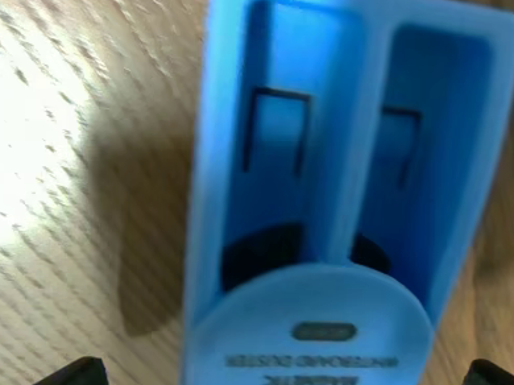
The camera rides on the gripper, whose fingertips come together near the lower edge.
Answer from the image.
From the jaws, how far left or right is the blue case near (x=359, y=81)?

0.013 m to the right

